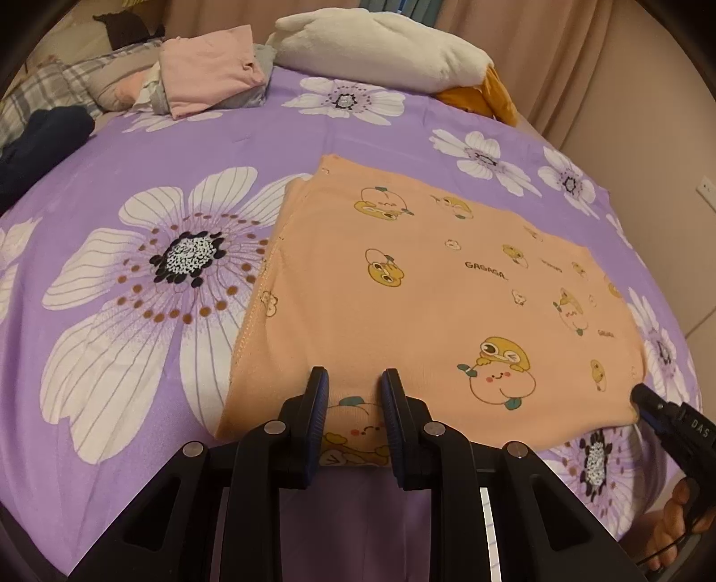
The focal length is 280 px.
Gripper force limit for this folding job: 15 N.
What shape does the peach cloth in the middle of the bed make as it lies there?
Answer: Roughly a rectangle
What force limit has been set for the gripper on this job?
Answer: 15 N
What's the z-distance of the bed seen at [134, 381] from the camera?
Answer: 0.092 meters
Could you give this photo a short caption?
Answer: A gripper reaches toward a peach cartoon-print cloth laid on a purple floral bedspread.
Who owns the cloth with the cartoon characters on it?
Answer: I can't tell from the photo who owns that cloth.
